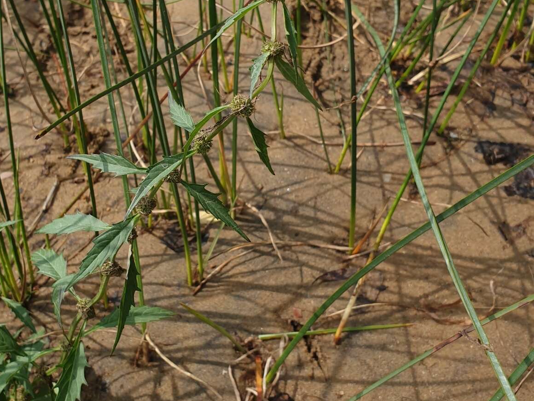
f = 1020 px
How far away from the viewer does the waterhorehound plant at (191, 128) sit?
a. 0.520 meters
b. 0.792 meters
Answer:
a
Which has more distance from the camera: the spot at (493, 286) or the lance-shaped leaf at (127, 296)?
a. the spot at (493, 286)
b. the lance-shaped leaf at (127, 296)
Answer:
a
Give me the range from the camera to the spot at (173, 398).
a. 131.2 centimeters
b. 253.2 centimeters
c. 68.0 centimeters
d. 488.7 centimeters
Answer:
c
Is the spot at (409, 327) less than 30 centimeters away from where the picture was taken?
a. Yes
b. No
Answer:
b
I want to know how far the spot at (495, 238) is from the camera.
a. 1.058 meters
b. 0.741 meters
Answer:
b
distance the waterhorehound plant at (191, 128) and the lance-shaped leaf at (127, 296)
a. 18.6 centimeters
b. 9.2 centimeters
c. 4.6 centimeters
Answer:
b
